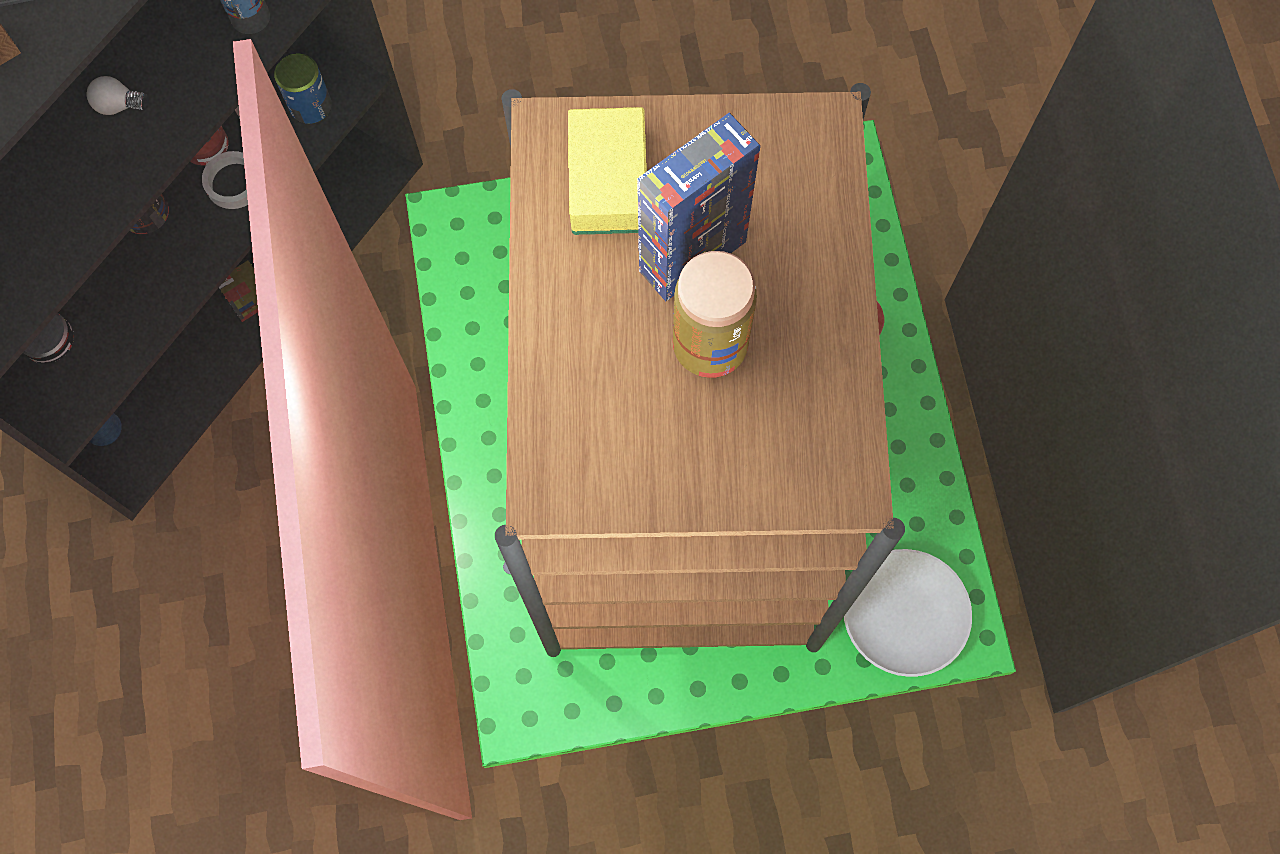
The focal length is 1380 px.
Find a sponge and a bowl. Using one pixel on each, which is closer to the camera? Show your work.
Sponge: pixel (605, 169), depth ≈ 119.4 cm
Bowl: pixel (911, 615), depth ≈ 170.0 cm
Depths: 119.4 < 170.0
Closer to the camera: sponge
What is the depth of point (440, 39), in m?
2.839
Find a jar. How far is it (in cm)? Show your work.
Pixel: (713, 313)
Opposite edges: (674, 308), (752, 319)
Size in pixels = √((752 - 674)² + (319 - 308)²) = 79 px
True size ≈ 6.1 cm
Depth = focal length · true size / size in pixels = 1380 · 6.1 / 79 = 106.6 cm
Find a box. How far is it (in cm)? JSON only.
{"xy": [696, 202], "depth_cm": 106.0}
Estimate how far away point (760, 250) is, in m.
1.213
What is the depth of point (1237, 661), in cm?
243.2
